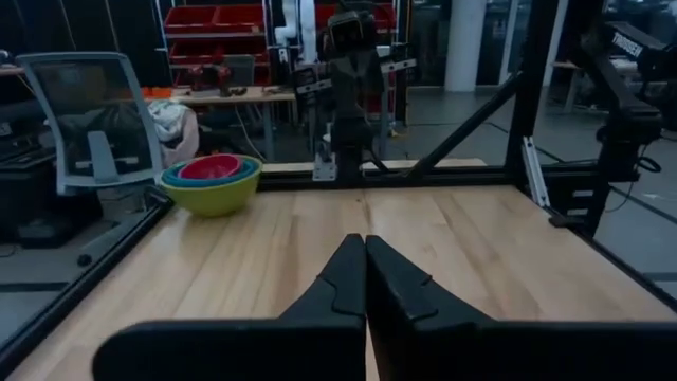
[request] Determine the distance from the olive-green outer bowl at [217, 196] to the point at [479, 207]. (Unit: m)
Write none for anything that's not in the picture.
[reply] approx. 0.491m
